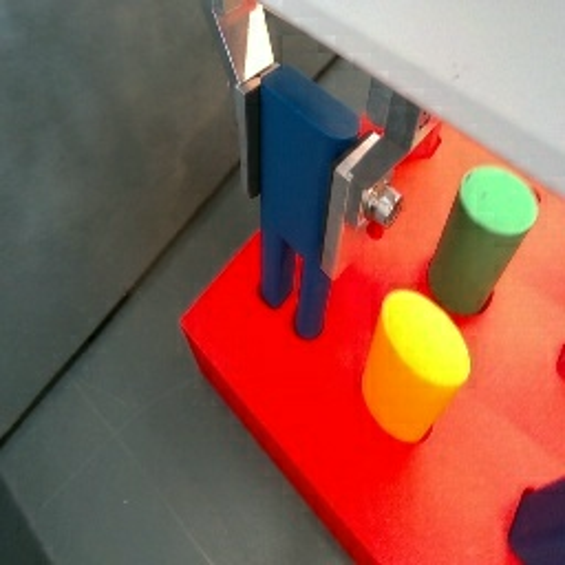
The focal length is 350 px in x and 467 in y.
What is the distance between the camera and point (374, 323)? 7.3 in
Find the distance between point (367, 142) and the camera. 4.3 in
How much distance separates the camera from point (80, 270)? 9.5 in
Estimate the real-world distance between point (374, 323) and point (367, 142). 3.7 in
the depth at point (411, 424)? 5.6 in
Give me the depth of point (246, 486). 7.9 in
Can you tell how far point (140, 471) is from the camera? 8.1 in
Judging from the image, how far is point (246, 486) from point (140, 471)? 2.6 in
